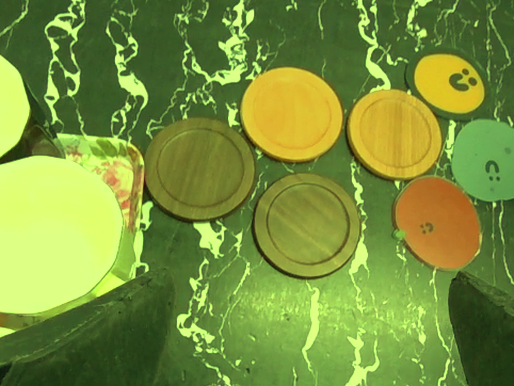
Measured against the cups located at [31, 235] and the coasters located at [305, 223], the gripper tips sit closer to the cups.
